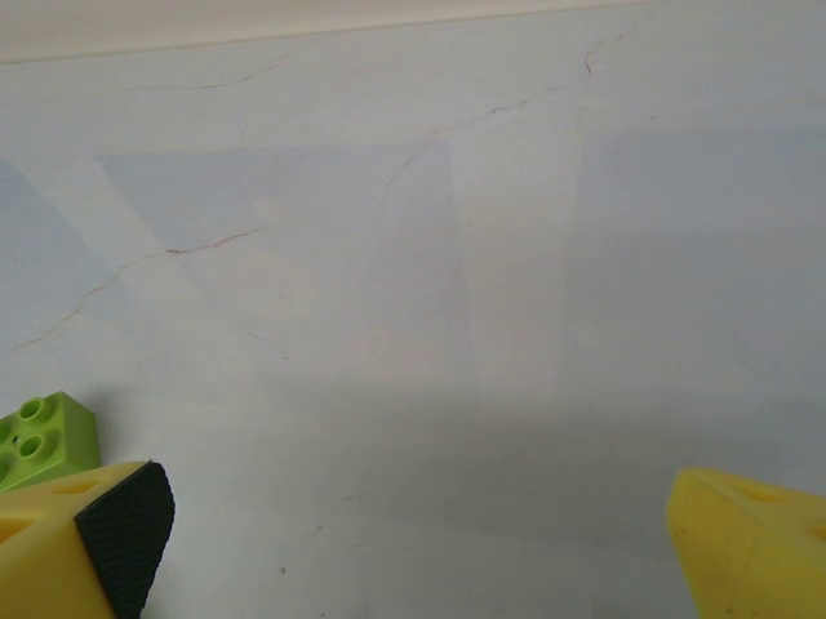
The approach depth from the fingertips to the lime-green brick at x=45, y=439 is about 62mm.
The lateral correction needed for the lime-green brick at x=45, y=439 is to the left.
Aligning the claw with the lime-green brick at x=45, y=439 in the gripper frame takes 126mm to the left and 44mm down.
